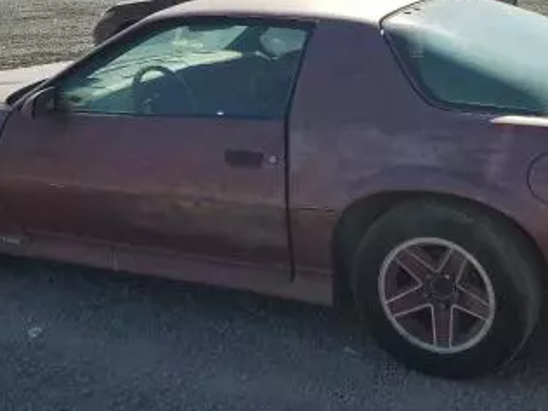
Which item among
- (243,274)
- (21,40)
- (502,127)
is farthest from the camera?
(21,40)

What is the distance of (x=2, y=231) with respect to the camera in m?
4.25

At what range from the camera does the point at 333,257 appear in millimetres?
3402

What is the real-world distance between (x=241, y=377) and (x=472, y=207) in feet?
3.76

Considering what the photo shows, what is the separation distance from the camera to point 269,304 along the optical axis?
4053mm

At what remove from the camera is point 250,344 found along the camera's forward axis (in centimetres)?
371

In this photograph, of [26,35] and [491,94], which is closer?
[491,94]

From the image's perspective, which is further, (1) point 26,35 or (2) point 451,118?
(1) point 26,35

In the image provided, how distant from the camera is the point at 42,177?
3996 millimetres

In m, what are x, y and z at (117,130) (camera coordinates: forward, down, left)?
(3.80, -0.33, 0.69)

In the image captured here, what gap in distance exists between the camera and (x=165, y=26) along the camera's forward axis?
3.87m

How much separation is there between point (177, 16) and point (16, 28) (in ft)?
42.0

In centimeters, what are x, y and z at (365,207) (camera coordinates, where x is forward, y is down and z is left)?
(328, 1, -35)

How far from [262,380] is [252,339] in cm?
35

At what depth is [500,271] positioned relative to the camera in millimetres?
3046

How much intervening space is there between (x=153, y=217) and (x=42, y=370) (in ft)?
2.51

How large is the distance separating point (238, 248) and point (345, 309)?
612 millimetres

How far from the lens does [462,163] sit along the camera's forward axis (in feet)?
9.93

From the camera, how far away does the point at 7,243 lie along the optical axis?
426cm

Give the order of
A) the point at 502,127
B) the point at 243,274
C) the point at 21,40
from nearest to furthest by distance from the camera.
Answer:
the point at 502,127 < the point at 243,274 < the point at 21,40

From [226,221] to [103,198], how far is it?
0.64 metres

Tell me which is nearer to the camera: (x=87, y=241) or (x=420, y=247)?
(x=420, y=247)

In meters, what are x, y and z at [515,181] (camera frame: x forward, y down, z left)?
(2.95, -0.08, -0.85)
